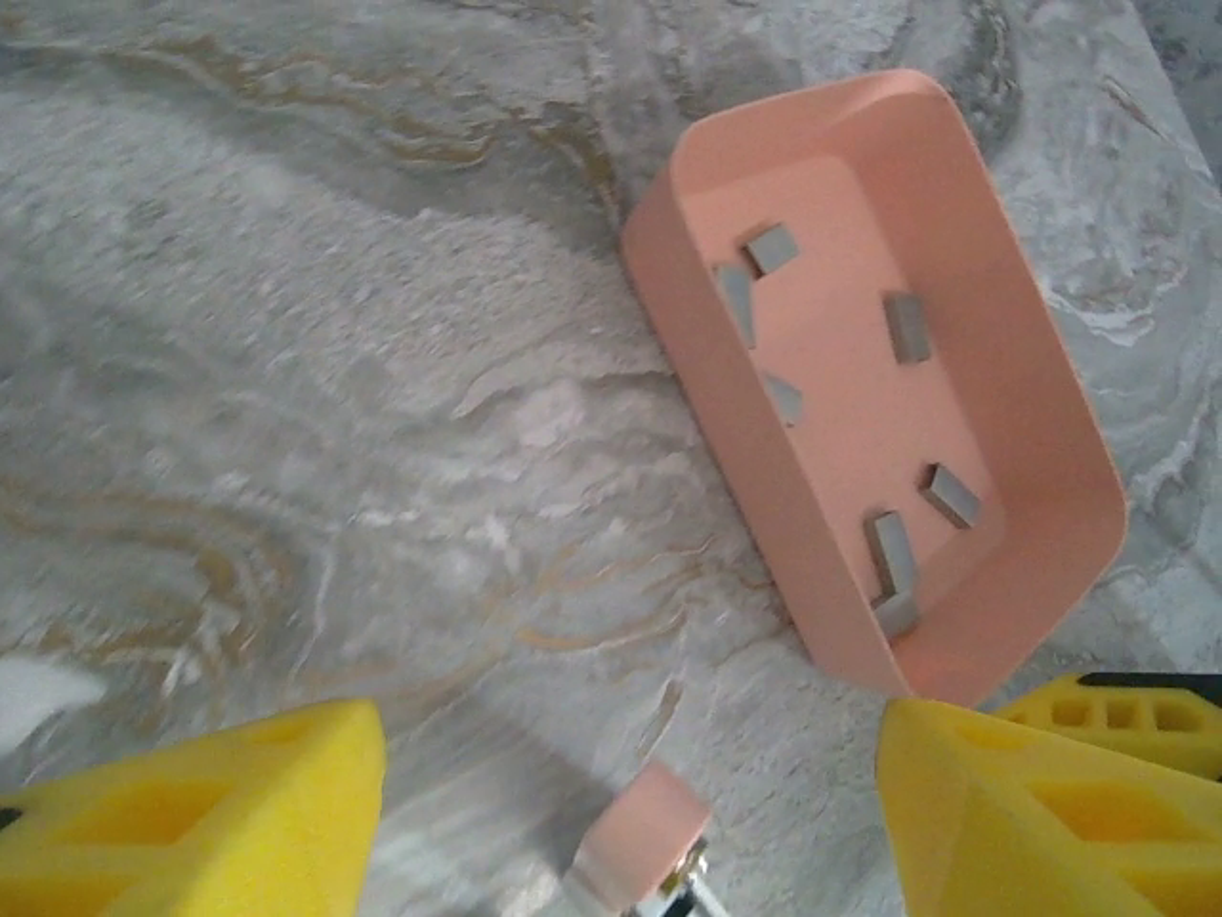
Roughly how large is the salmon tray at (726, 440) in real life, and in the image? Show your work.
Real size ≈ 18.3 cm
Edge pixels: (751, 103), (1017, 666)
Size in pixels = √((1017 - 751)² + (666 - 103)²) = 623 px
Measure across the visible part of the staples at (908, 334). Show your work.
Real size ≈ 2.7 cm
Edge pixels: (899, 293), (915, 364)
Size in pixels = √((915 - 899)² + (364 - 293)²) = 73 px
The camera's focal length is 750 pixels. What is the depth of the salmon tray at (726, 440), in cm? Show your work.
Distance = focal length × real size / size in pixels = 750 × 18.3 / 623 = 22.0 cm
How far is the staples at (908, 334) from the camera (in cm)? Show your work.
Distance = focal length × real size / size in pixels = 750 × 2.7 / 73 = 27.7 cm
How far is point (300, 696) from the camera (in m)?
0.173
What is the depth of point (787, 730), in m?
0.233
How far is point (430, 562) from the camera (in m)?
0.192
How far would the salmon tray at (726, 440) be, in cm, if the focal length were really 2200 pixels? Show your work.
Distance = focal length × real size / size in pixels = 2200 × 18.3 / 623 = 64.6 cm
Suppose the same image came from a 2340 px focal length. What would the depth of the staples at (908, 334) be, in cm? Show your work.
Distance = focal length × real size / size in pixels = 2340 × 2.7 / 73 = 86.5 cm
